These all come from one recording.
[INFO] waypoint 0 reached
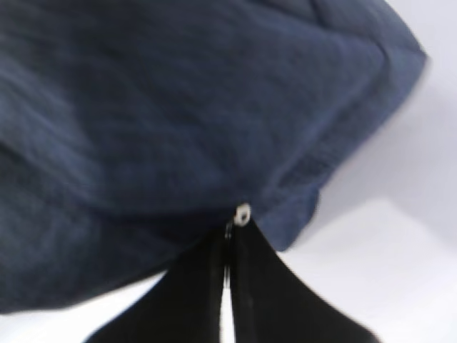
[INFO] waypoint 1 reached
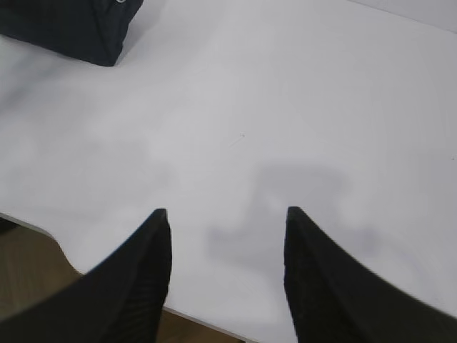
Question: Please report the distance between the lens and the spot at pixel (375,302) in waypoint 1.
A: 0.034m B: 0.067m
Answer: B

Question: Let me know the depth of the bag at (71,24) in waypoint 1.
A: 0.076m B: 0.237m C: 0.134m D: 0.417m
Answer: D

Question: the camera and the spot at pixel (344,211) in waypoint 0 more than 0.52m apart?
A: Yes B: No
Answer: B

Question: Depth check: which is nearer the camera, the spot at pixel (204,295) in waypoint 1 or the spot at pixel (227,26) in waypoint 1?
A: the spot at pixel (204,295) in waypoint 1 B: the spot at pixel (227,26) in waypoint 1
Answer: A

